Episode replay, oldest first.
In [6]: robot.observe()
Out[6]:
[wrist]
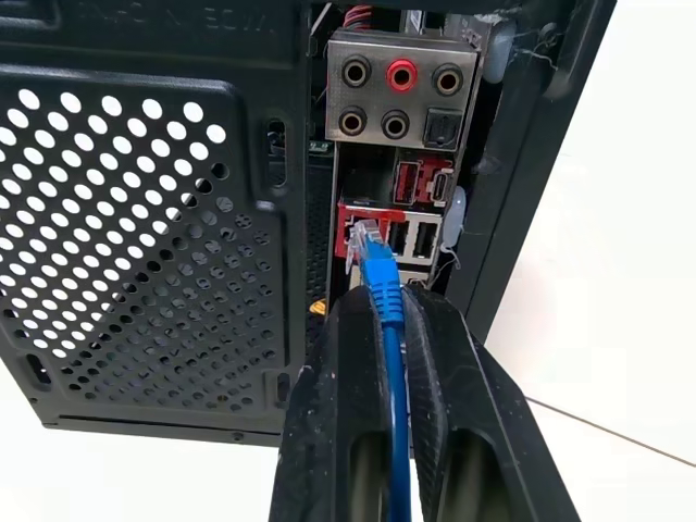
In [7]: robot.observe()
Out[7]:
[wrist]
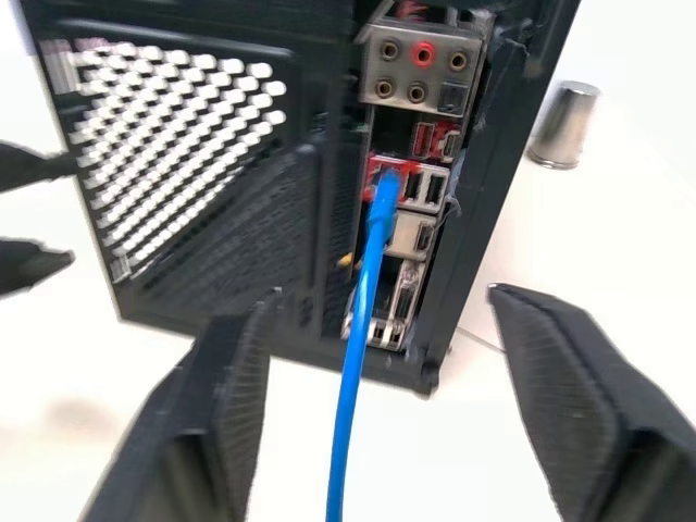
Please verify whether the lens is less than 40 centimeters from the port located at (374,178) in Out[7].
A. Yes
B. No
A
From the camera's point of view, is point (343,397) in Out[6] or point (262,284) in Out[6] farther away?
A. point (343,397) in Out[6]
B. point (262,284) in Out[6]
B
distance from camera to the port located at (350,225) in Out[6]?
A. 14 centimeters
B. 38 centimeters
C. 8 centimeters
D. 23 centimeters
A
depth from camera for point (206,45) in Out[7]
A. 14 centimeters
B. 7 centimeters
A
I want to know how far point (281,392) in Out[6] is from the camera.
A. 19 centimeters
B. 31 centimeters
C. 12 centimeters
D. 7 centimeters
A
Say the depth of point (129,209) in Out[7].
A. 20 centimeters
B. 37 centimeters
A
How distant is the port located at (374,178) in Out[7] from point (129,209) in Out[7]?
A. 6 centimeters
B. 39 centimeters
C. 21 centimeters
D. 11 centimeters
D
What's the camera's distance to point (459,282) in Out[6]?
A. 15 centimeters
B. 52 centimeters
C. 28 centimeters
A
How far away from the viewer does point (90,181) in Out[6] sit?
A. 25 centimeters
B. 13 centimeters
B
